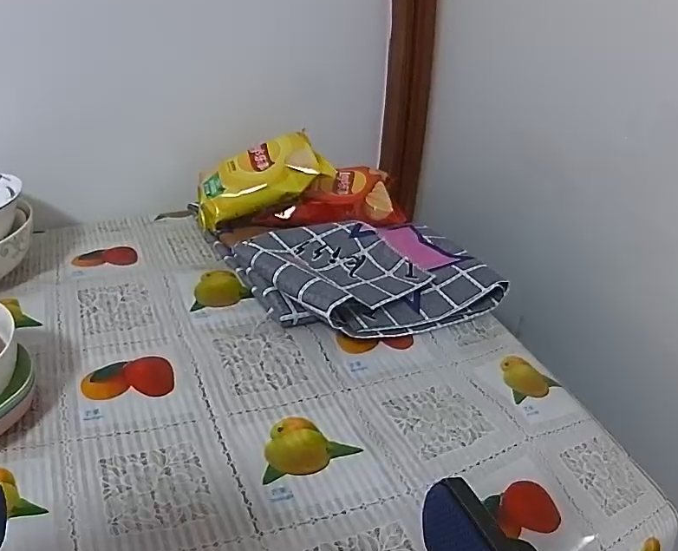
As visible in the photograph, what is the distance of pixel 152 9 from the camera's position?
25.04 inches

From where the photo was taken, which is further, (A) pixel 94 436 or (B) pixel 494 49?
(B) pixel 494 49

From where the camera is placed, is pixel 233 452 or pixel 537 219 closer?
pixel 233 452

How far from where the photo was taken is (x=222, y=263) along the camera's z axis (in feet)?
2.121

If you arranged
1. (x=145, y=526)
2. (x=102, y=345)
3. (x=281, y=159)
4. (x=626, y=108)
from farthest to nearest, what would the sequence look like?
(x=281, y=159) → (x=626, y=108) → (x=102, y=345) → (x=145, y=526)

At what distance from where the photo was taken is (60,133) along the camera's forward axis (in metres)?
0.646

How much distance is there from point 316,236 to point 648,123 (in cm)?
41.7

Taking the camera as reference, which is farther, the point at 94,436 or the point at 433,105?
the point at 433,105

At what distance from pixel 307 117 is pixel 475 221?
12.07 inches

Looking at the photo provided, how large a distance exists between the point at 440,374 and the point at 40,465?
14.60 inches

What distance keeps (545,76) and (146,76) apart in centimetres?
53.5

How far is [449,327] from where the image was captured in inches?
22.89

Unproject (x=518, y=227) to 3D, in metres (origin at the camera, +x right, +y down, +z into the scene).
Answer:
(0.256, -0.070, 0.727)

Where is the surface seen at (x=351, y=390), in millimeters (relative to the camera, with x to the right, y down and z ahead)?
(13, 103, 479)

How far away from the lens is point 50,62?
59.8cm

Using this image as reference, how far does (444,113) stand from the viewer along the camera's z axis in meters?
0.828

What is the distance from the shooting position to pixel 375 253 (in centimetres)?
63.1

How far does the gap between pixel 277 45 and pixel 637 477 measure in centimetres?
71.8

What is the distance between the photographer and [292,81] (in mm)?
790

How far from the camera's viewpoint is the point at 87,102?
0.649 meters

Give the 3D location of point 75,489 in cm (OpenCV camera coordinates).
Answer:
(-18.8, 15.7, 33.3)

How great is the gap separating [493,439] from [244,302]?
29.9 centimetres

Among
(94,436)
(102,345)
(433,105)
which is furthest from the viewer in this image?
(433,105)
